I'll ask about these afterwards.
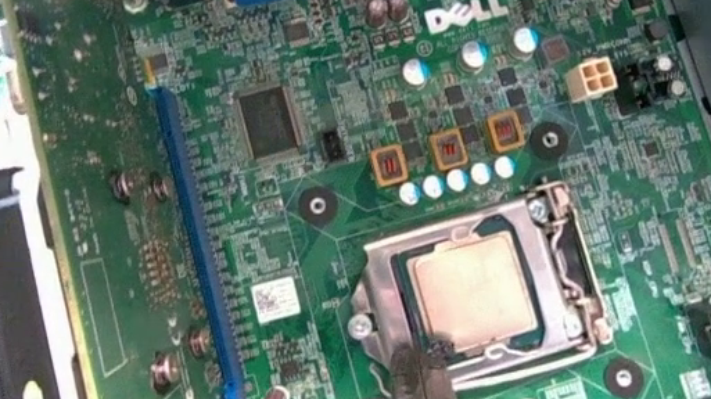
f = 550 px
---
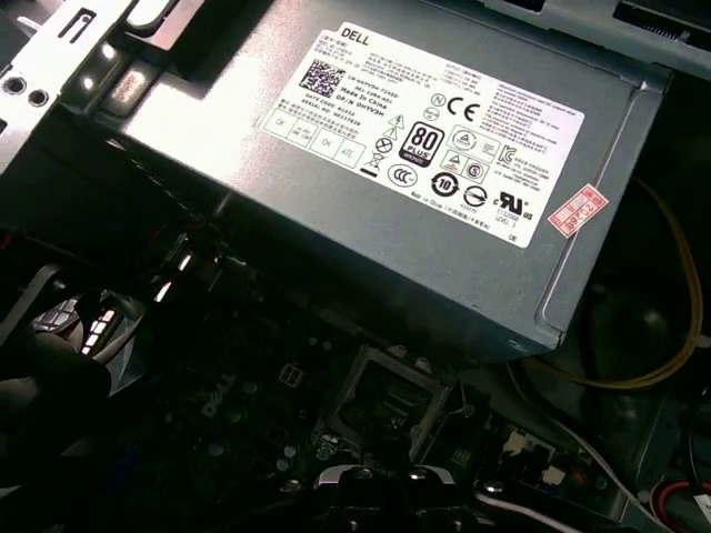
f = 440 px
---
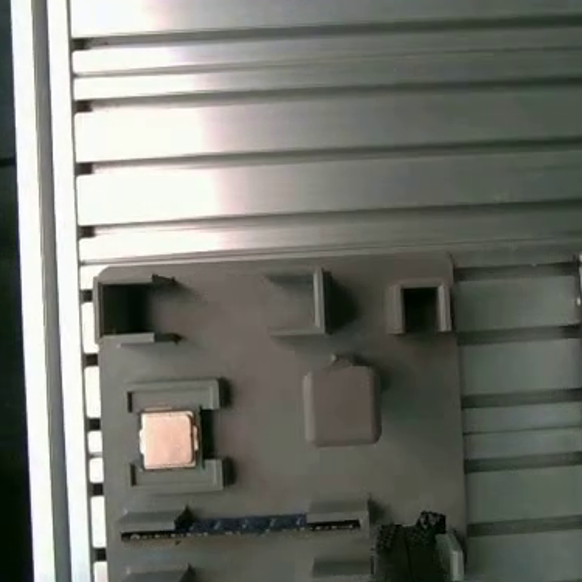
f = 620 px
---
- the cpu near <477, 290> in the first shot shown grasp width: 3.1 cm
